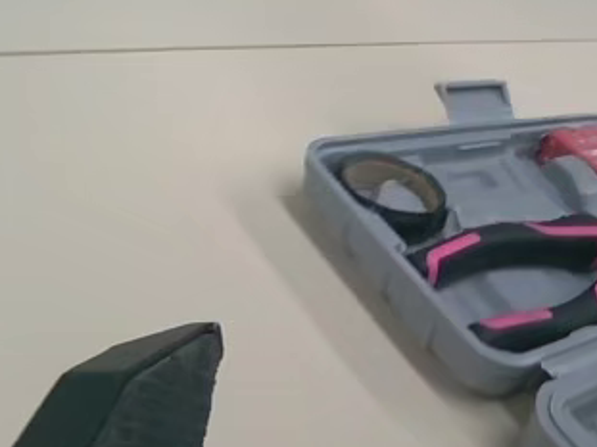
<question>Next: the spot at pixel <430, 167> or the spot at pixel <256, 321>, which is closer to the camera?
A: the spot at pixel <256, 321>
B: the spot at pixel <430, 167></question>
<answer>A</answer>
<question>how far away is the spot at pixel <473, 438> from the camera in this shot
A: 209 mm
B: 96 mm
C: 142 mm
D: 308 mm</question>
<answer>A</answer>
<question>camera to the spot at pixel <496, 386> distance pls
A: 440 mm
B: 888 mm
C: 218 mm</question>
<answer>C</answer>
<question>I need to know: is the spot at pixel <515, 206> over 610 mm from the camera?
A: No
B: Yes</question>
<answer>A</answer>
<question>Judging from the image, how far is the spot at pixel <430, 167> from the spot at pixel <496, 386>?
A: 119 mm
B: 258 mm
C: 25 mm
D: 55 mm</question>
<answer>A</answer>
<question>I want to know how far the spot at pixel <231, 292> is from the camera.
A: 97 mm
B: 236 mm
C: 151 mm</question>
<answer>B</answer>
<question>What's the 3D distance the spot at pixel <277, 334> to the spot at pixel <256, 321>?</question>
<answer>8 mm</answer>
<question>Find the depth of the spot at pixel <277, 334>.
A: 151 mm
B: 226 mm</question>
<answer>B</answer>
